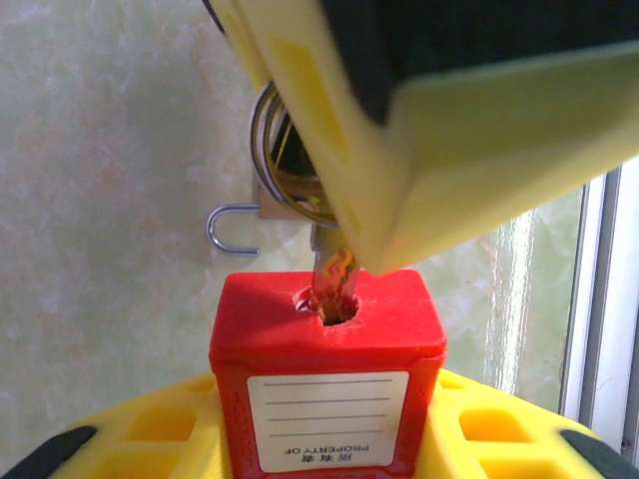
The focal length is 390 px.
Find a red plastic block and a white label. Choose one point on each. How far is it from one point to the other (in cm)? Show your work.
Red plastic block: at (324, 401), depth ≈ 6.5 cm
White label: at (316, 421), depth ≈ 6.6 cm
Offset in the image plane ≈ 0.4 cm
Depth offset = 6.6 − 6.5 = 0.1 cm
Straight-line distance = √(offset in the image plane² + depth offset²) = √(0.4² + 0.1²) = 0.4 cm
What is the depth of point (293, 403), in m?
0.07
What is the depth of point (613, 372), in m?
0.27
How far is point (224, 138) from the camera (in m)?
0.29
